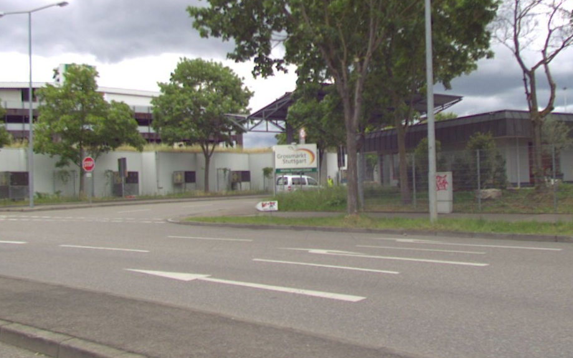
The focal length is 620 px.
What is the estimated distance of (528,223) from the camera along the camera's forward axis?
16752 mm

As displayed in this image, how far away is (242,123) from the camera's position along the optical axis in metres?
58.9

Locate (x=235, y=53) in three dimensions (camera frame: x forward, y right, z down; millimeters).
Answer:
(22540, -1864, -4448)

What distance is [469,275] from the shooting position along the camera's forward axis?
8.68 m

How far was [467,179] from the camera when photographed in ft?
83.6

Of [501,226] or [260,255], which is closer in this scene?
[260,255]

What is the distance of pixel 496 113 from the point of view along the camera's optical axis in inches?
1111

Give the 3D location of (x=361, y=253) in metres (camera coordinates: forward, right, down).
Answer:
(12.08, 1.47, 1.40)

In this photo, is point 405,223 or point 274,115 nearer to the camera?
point 405,223

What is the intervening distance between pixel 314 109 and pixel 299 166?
475 cm

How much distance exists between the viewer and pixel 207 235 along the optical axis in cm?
1908

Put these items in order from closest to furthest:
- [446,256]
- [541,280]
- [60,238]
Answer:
1. [541,280]
2. [446,256]
3. [60,238]

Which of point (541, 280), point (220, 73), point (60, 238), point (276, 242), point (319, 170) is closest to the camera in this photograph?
point (541, 280)

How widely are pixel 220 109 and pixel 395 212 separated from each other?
36.5m

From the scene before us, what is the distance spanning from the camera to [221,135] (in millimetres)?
64437

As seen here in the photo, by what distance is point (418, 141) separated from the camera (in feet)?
107

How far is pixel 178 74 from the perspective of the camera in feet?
196

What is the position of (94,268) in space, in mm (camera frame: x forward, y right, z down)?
(10897, -3325, 1519)

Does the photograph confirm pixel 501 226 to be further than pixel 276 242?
Yes

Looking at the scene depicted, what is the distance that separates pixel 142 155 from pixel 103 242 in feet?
144

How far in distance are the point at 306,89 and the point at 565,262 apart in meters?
27.6

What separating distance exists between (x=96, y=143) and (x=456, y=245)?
139ft

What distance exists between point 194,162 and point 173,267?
53871 millimetres
